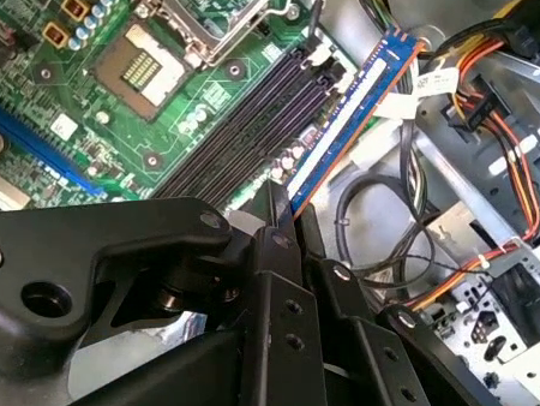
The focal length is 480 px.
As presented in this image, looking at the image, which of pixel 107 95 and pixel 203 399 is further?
pixel 107 95

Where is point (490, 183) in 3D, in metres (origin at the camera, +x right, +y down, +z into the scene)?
(0.143, -0.013, 0.310)

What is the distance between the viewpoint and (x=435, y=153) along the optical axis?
23.9 centimetres

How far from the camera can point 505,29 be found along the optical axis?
0.212m

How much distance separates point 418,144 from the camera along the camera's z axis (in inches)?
10.15

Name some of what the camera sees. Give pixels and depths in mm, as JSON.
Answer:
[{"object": "ram", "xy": [349, 121], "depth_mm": 146}]

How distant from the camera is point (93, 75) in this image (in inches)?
10.54

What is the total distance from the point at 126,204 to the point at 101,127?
20.3 cm

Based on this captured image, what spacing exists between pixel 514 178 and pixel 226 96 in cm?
18.2

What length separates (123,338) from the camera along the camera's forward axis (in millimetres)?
348

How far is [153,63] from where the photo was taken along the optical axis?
268 mm

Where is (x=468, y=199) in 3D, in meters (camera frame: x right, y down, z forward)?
(0.083, -0.001, 0.199)

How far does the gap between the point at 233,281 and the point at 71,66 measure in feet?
0.689

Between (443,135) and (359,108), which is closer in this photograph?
(359,108)

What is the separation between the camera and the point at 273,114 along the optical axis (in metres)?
0.279

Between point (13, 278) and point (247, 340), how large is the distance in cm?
3.8

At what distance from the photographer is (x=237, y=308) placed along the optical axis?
0.330 feet

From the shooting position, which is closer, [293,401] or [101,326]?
[293,401]
